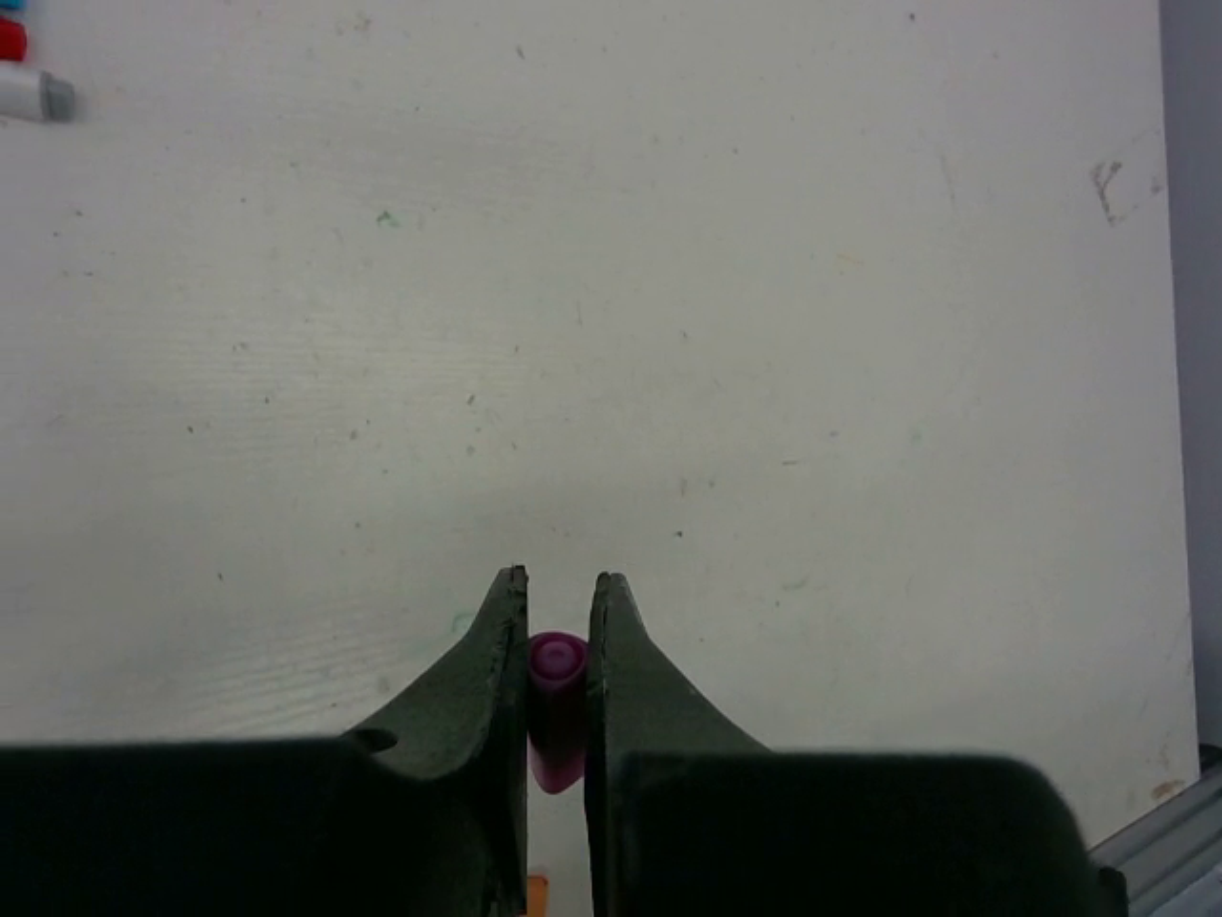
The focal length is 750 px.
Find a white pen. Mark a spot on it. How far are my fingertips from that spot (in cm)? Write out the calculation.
Where the fingertips would meet: pixel (581, 587), depth ≈ 14.8 cm
White pen: pixel (48, 94), depth ≈ 21.2 cm
Forward = object depth − fingertip depth = 21.2 − 14.8 = 6.4 cm
Right of the fingertips ≈ -15.7 cm
Down from the fingertips ≈ -13.1 cm
Total distance = √(forward² + right² + down²) = √(6.4² + (-15.7)² + (-13.1)²) = 21.4 cm
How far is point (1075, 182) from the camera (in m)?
0.485
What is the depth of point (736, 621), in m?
0.337
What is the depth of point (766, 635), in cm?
34.6
